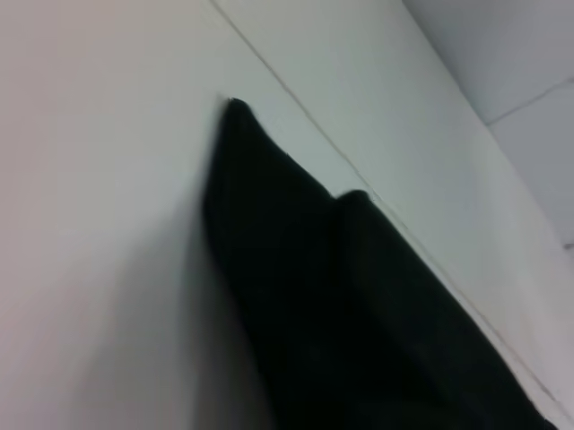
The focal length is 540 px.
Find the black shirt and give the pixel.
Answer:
[332, 305]

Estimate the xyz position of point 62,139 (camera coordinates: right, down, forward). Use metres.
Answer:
(-0.071, -0.026, 0.180)

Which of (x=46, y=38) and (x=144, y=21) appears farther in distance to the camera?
(x=144, y=21)

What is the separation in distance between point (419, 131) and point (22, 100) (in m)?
0.474

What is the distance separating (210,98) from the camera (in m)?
0.269

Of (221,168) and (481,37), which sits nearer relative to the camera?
(221,168)

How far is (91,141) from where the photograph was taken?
0.190 metres

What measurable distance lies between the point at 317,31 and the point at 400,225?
6.89 inches

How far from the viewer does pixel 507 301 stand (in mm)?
570

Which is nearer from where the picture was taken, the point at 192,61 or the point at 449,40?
the point at 192,61

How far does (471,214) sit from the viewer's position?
61.1cm

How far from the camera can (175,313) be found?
18.9 cm

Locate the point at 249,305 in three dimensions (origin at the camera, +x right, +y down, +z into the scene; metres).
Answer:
(-0.013, 0.035, 0.222)

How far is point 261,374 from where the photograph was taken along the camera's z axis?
0.714 ft

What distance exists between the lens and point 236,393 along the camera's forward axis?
0.196 m

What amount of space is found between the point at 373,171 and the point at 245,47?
0.467 feet

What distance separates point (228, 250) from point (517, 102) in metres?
0.876

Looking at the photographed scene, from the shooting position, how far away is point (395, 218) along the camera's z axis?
16.21 inches
